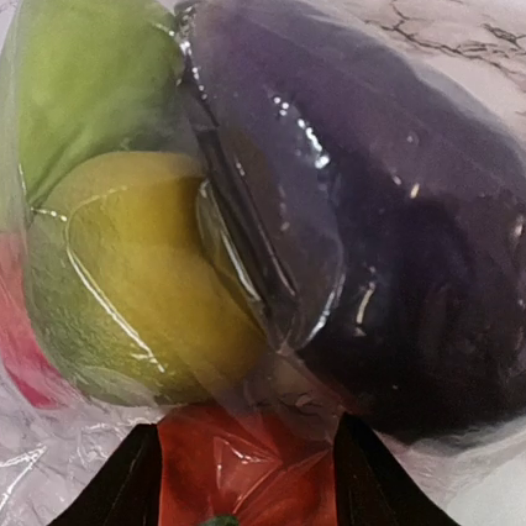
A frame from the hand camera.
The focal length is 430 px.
Which vertical direction in the image is the purple eggplant from the green fruit at (90, 66)? Choose up or down.
1: up 2: down
2: down
In the frame, is the purple eggplant to the right or to the left of the yellow-green fruit at (137, 321)?
1: left 2: right
2: right
left or right: which way does the purple eggplant go to reach the green fruit at (90, 66)?
1: left 2: right
1: left
After a forward step of 1 inch, would the gripper's fingertips sit short of the green fruit at (90, 66)?
1: Yes 2: No
1: Yes
Does the green fruit at (90, 66) need to move down or up in the image so that it reaches the yellow-green fruit at (137, 321)?
1: up 2: down
2: down
